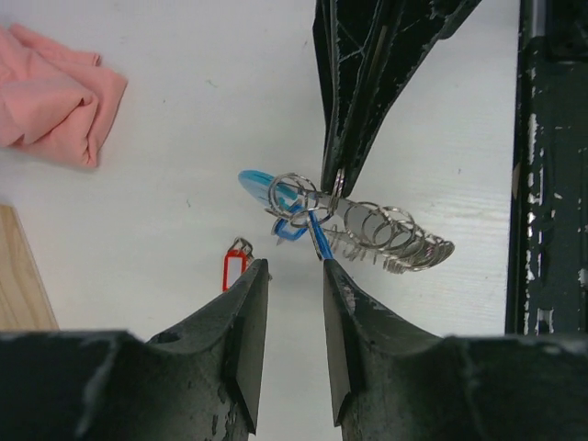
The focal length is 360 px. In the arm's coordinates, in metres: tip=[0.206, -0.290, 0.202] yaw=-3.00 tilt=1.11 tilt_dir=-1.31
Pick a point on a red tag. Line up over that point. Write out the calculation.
Red tag: at (235, 259)
Going straight down, the gripper lands at: (343, 282)
Error right in the image ≈ -0.102 m
Error up in the image ≈ 0.025 m
Image right, in the arm's axes = (cos(yaw), sin(yaw)) = (cos(-3.00), sin(-3.00)) = (-0.990, -0.141)
Image up, in the arm's axes = (-sin(yaw), cos(yaw)) = (0.141, -0.990)
Move = error right × image right + error up × image up = -0.102 × (-0.990, -0.141) + 0.025 × (0.141, -0.990) = (0.105, -0.010) m
New position = tip + move = (0.206, -0.290) + (0.105, -0.010) = (0.311, -0.300) m
Length of the move = √(0.105² + (-0.010)²) = 0.105 m
Already lined up (within 0.02 m)? 0.105 ≥ 0.02, so no
